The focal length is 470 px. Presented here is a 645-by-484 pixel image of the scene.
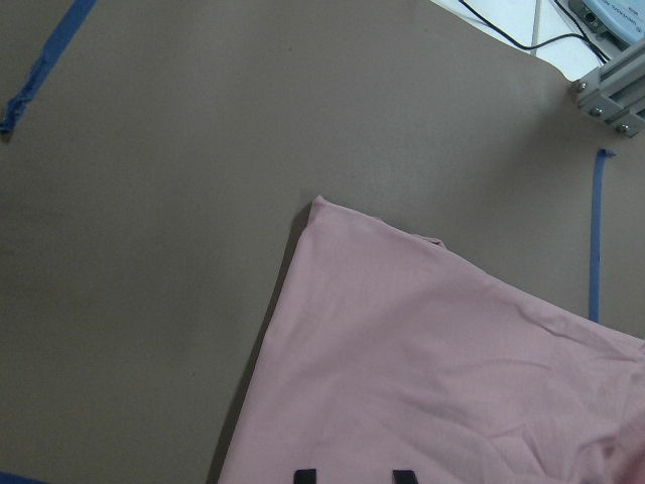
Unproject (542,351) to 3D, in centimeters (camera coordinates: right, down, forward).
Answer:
(15.1, 7.3, 32.3)

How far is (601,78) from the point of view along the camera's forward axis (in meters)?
0.397

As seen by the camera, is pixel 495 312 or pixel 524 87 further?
pixel 524 87

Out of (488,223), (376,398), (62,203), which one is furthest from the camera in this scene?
(488,223)

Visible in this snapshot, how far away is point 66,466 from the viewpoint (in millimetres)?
207

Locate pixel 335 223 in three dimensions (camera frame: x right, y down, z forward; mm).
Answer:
(8, -13, 294)

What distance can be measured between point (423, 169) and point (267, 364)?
17.5cm

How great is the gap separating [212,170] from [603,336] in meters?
0.303

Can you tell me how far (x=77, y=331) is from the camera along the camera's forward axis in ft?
0.737

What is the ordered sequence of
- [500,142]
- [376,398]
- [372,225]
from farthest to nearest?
[500,142]
[372,225]
[376,398]

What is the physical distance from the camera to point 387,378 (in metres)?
0.275

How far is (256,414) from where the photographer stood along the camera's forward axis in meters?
0.242

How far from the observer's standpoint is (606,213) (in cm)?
39.1

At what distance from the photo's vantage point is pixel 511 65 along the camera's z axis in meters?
0.402

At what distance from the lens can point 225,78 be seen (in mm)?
296

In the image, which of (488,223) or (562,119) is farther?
(562,119)

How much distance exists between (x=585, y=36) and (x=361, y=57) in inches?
18.62

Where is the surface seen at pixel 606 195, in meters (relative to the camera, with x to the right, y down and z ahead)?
(0.241, -0.042, 0.398)

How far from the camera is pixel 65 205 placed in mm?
239

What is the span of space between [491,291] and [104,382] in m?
0.243

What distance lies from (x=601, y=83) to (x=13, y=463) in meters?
0.474

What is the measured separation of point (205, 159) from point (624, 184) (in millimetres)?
361
